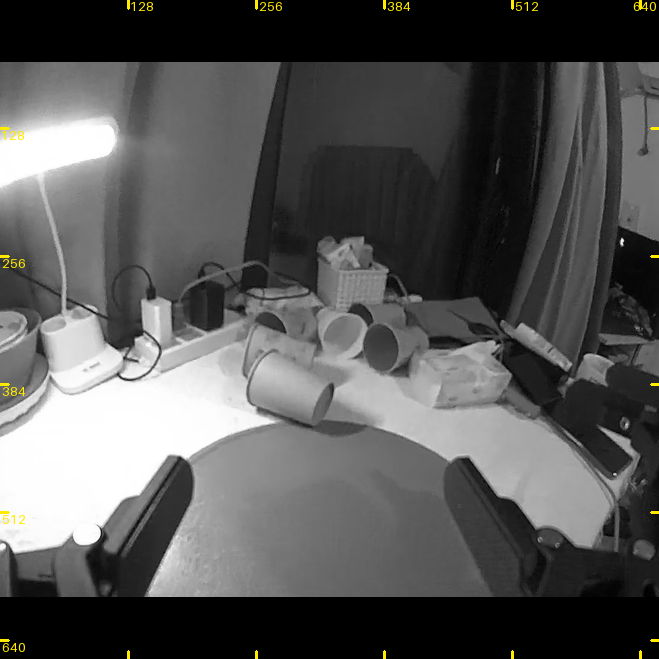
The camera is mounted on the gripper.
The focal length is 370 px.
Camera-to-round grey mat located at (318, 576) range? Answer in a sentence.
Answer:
Seen from the camera, the round grey mat located at (318, 576) lies at a depth of 21.7 cm.
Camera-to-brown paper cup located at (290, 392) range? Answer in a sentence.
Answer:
The distance from the camera to the brown paper cup located at (290, 392) comes out to 36.9 cm.
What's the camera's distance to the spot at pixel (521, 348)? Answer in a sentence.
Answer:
The z-distance from the camera to the spot at pixel (521, 348) is 58.2 cm.
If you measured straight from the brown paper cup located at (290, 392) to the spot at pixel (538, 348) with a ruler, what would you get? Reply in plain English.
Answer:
Straight-line distance, the brown paper cup located at (290, 392) to the spot at pixel (538, 348): 44.6 cm.
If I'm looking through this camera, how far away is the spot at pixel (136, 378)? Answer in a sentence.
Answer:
The camera is separated from the spot at pixel (136, 378) by 41.7 cm.
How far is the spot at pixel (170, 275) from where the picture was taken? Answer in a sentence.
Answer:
The range from the camera to the spot at pixel (170, 275) is 49.4 cm.
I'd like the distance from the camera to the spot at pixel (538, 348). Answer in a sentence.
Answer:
The spot at pixel (538, 348) sits 55.5 cm from the camera.
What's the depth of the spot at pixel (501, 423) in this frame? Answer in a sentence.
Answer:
The estimated depth of the spot at pixel (501, 423) from the camera is 42.8 cm.
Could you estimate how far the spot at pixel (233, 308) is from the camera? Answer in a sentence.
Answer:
The spot at pixel (233, 308) sits 60.7 cm from the camera.
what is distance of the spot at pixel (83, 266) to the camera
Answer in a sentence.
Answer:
Judging by eye, the spot at pixel (83, 266) is 39.2 cm from the camera.
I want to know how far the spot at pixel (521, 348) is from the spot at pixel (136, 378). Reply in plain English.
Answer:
Straight-line distance, the spot at pixel (521, 348) to the spot at pixel (136, 378): 61.3 cm.
